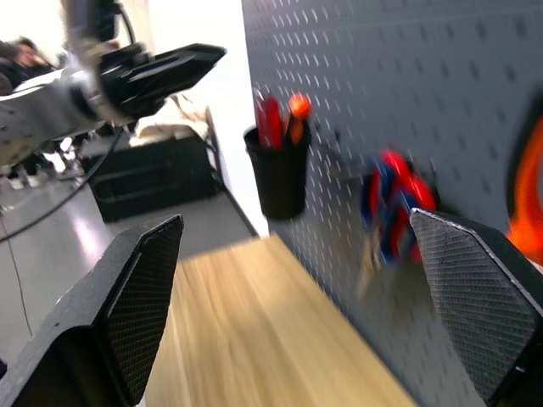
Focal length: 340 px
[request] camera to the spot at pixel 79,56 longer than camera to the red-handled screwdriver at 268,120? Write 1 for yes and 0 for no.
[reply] 0
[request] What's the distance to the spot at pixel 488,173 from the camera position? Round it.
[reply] It's about 22 centimeters away.
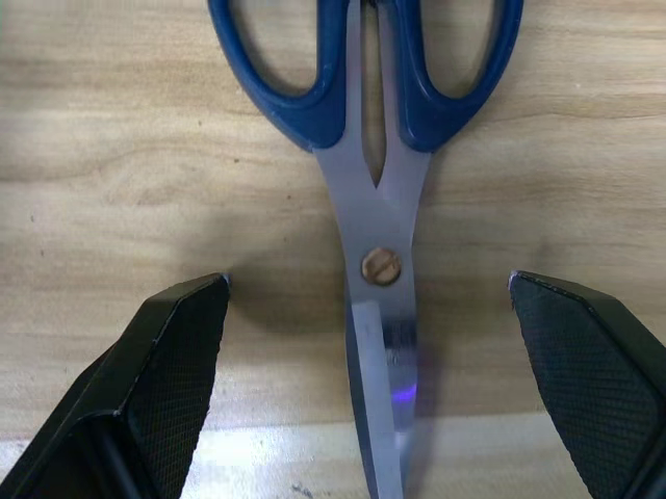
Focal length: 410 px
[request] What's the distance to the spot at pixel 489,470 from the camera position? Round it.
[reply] It's about 11 centimeters away.
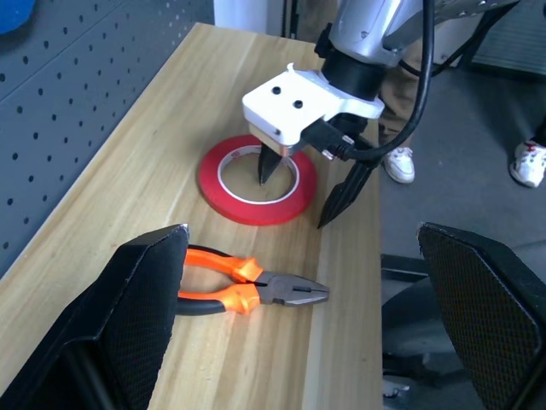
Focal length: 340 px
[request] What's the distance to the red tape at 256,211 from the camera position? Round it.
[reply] It's about 30 centimeters away.
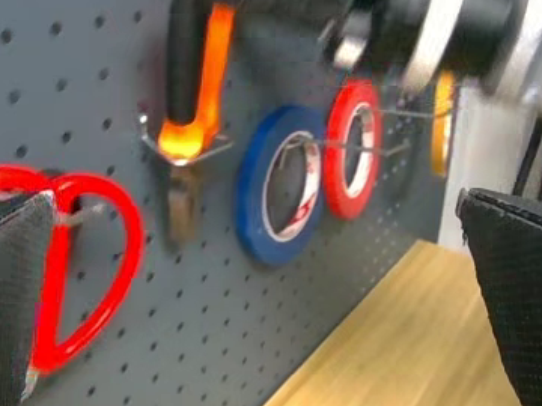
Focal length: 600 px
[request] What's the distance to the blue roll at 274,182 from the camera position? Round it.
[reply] It's about 42 centimeters away.
